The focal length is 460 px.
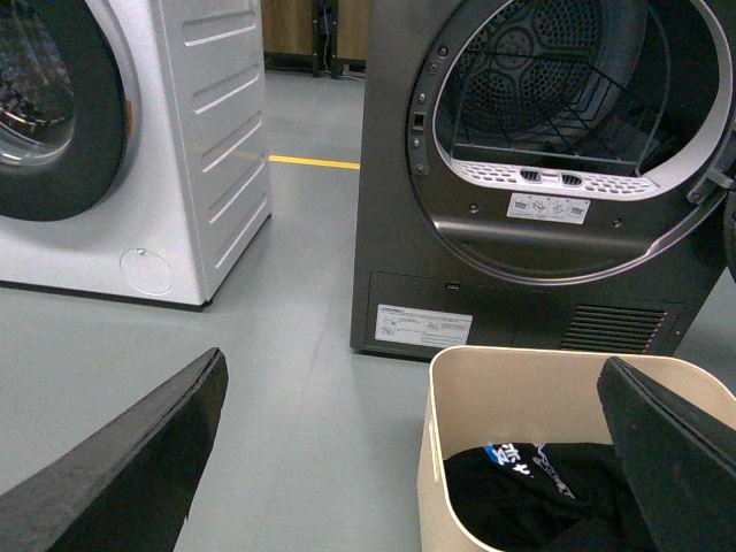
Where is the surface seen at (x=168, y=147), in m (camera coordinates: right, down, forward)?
(-0.337, -0.228, 0.772)

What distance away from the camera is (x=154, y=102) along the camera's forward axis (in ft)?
2.41

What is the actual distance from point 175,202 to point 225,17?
0.36 metres

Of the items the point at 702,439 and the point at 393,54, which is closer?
the point at 702,439

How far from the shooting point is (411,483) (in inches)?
26.38

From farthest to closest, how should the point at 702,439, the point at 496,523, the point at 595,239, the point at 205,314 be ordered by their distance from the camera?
the point at 205,314 > the point at 595,239 > the point at 496,523 > the point at 702,439

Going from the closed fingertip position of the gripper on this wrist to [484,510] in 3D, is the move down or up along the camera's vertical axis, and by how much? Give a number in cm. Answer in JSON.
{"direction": "down", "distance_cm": 27.7}

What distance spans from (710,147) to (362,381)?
2.127 ft

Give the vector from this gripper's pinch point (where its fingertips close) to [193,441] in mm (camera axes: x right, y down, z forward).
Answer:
(-42, 11, -18)

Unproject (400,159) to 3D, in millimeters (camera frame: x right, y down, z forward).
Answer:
(48, -180, 669)

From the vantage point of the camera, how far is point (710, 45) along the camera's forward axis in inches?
23.54

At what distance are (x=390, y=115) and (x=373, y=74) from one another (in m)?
0.06

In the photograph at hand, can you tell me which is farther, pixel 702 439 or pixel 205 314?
pixel 205 314

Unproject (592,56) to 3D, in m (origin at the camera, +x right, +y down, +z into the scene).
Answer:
(0.418, -0.419, 0.844)

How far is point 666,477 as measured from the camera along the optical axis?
0.268 ft

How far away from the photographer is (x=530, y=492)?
61.4 centimetres

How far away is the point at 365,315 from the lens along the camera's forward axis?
0.83m

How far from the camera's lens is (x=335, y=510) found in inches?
24.81

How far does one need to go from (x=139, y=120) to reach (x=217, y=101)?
0.590 ft

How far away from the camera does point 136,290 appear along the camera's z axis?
964 mm

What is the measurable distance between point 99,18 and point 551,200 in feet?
2.30

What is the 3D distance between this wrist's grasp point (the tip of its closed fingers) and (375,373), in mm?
794

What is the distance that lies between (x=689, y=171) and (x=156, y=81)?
0.81 meters

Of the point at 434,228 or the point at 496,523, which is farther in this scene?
the point at 434,228

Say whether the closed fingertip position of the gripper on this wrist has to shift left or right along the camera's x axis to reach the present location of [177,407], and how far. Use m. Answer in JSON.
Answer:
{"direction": "left", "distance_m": 0.042}

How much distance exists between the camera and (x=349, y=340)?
37.83 inches

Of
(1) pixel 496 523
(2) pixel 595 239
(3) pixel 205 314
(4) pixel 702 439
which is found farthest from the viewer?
(3) pixel 205 314
